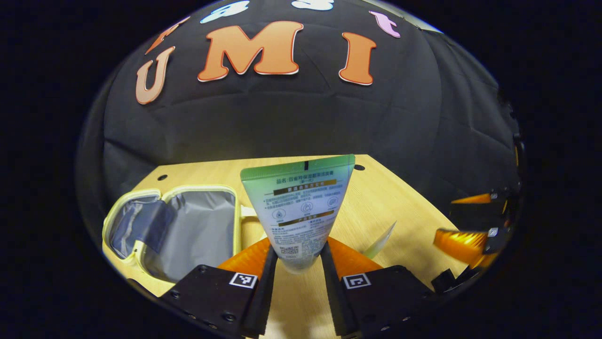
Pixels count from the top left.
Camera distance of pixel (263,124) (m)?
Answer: Estimated at 0.565 m.
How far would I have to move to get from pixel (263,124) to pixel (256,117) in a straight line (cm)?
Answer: About 4.7 cm apart.
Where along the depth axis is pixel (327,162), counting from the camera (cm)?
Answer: Somewhere near 6.8 cm.
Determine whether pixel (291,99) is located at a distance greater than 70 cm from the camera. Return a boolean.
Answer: false
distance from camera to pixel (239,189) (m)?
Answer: Approximately 0.464 m.
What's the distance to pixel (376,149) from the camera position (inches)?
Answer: The camera is 28.9 in from pixel (376,149).
